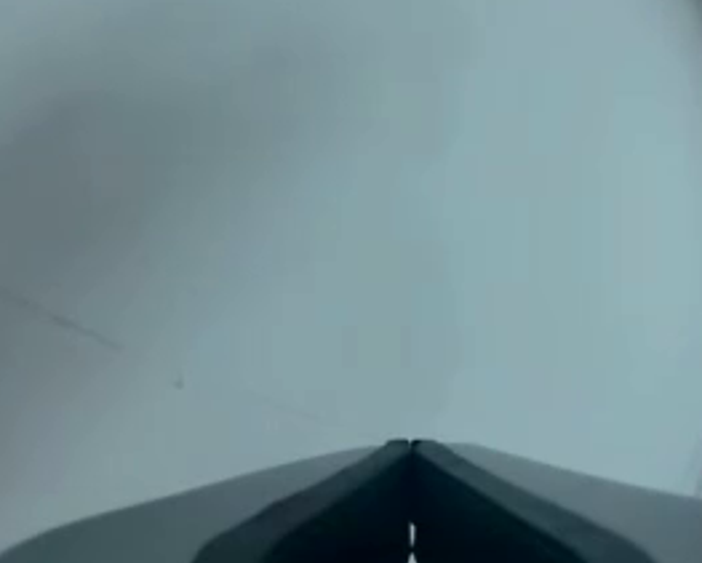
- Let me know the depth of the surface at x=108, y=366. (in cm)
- Roughly 37.6 centimetres from the viewpoint.
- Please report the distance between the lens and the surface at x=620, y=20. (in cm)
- About 66.3 centimetres from the camera.
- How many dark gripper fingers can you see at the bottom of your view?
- Two
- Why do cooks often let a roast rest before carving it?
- Resting helps the meat hold on to its juices when it is cut.
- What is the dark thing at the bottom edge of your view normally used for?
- Gripping and holding objects
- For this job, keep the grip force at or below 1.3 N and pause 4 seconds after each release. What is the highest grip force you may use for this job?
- The highest grip force allowed is 1.3 N.
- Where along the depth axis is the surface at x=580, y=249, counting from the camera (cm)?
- Depth: 64.8 centimetres.
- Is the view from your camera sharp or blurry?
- It is rather blurry, with little fine detail and a dull blue-grey tint.
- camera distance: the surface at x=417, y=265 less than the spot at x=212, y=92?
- No
